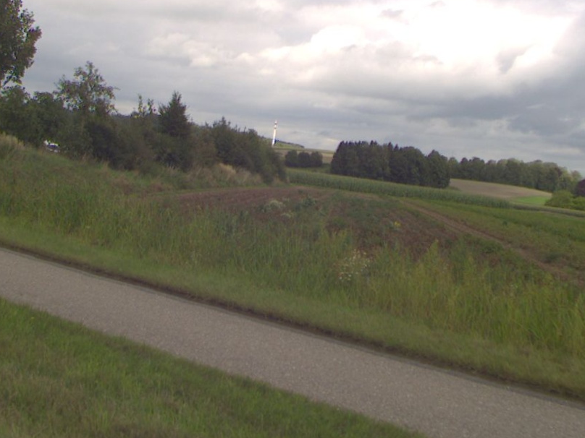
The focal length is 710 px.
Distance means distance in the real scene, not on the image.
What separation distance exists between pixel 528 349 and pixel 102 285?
5140mm

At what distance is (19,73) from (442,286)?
25713mm

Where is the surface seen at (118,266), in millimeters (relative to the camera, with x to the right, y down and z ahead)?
(-2521, 654, 10273)

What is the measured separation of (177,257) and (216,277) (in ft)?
4.46

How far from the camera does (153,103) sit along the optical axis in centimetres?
4821

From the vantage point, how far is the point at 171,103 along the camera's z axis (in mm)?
54777

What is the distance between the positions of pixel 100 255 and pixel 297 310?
380 centimetres

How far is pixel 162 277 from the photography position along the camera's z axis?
32.3ft

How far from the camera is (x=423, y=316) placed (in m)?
9.01

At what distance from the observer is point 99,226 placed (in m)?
12.7

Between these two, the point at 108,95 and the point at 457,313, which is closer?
the point at 457,313

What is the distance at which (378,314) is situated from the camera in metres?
9.12

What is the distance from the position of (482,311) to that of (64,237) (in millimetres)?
7278

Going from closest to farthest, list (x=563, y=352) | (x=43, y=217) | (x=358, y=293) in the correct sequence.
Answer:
(x=563, y=352) < (x=358, y=293) < (x=43, y=217)

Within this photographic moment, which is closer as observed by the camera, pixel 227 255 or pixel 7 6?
pixel 227 255

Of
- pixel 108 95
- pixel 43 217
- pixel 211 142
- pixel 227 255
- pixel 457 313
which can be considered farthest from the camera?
pixel 211 142

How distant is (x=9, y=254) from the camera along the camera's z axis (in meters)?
10.6

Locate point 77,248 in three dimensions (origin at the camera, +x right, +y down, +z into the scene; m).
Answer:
(-3.43, 0.46, 11.30)

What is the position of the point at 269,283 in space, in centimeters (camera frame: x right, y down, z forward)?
(-33, 87, 1008)

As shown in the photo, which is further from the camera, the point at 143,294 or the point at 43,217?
the point at 43,217

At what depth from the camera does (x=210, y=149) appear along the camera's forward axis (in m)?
69.4

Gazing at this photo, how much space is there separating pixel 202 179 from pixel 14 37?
26576mm

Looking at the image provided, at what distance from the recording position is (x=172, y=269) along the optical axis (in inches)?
415
